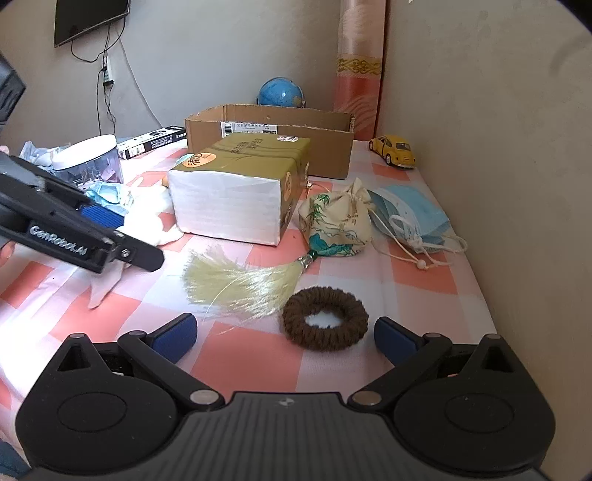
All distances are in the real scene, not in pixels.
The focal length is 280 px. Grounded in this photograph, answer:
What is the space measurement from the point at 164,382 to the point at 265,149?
218 millimetres

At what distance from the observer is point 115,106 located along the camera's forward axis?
126.0 centimetres

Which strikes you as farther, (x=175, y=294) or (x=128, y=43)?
(x=128, y=43)

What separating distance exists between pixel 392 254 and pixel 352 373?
118 millimetres

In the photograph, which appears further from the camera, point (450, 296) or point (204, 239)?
point (204, 239)

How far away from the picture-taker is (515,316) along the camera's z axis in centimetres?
14.3

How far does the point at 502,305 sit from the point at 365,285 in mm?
114

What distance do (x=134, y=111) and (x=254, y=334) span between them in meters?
1.695

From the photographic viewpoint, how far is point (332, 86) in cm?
111.5

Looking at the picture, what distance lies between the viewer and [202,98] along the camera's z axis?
48.30 inches

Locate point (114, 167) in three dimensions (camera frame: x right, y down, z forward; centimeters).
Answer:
(-23.2, -11.7, 30.2)

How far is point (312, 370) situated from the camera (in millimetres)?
134

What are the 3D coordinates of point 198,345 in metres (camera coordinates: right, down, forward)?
(-0.051, 0.051, 0.144)

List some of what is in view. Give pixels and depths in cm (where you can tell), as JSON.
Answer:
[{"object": "printed pouch", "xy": [336, 222], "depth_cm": 20.4}, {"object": "pale tassel", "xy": [237, 281], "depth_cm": 18.6}, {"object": "yellow toy car", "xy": [394, 150], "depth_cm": 39.8}, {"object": "brown hair tie", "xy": [325, 321]}, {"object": "open cardboard box", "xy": [325, 155], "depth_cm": 32.3}, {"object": "globe", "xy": [281, 92], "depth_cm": 100.3}]

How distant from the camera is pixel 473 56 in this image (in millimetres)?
198

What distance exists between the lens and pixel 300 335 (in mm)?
143

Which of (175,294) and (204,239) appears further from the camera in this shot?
(204,239)

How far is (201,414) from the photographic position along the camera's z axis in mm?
50
